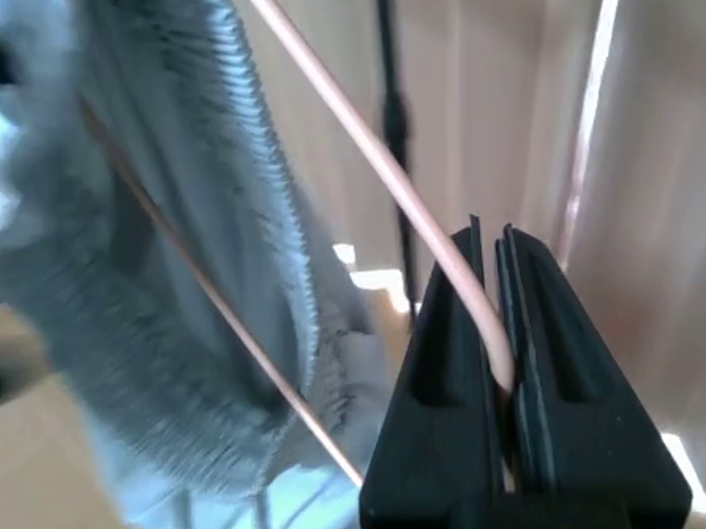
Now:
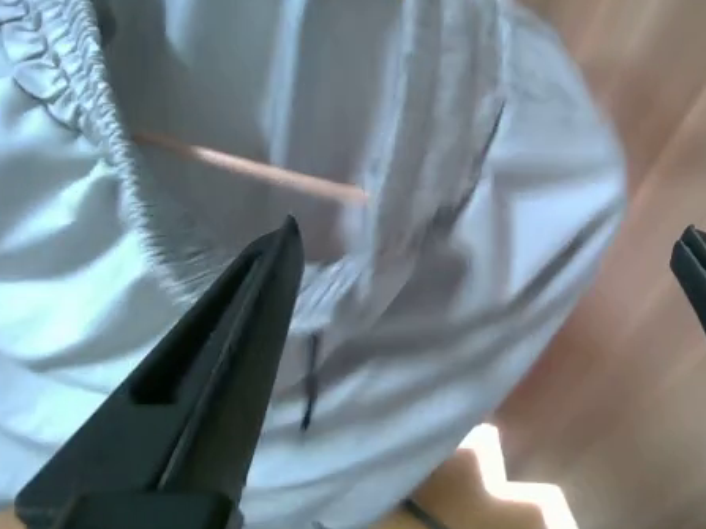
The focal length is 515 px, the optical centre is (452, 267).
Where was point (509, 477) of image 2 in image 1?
out of view
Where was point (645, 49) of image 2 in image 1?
out of view
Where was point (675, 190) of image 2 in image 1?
out of view
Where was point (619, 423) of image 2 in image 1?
out of view
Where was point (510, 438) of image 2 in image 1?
[702, 450]
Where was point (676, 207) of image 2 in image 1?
out of view
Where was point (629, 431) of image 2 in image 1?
out of view
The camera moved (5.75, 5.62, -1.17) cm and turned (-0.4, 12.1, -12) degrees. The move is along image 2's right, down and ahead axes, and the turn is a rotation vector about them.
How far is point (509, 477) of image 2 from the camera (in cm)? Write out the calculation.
In image 1: out of view, so can't triangulate
Depth by eye ≈ 103.2 cm
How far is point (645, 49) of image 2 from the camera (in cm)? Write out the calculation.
In image 1: out of view, so can't triangulate
Depth by eye ≈ 49.0 cm
